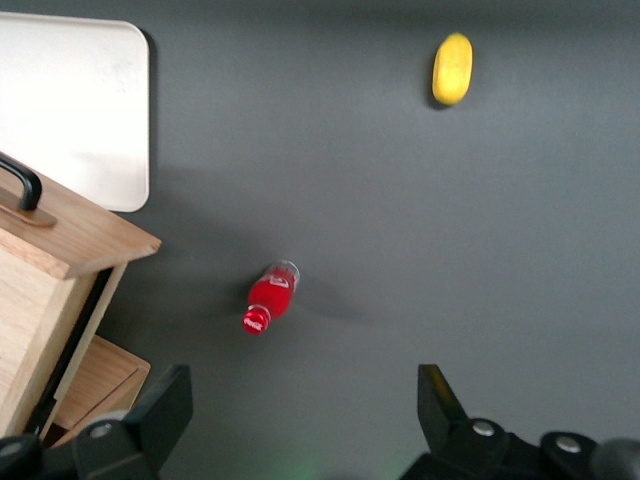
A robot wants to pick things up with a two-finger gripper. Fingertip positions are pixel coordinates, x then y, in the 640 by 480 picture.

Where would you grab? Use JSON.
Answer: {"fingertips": [[237, 313], [282, 318]]}

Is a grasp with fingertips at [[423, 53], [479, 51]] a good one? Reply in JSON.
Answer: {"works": true}

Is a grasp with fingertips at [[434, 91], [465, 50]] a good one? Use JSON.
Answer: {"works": false, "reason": "too_narrow"}

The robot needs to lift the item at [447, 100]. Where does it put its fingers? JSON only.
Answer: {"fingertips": [[425, 70], [474, 72]]}

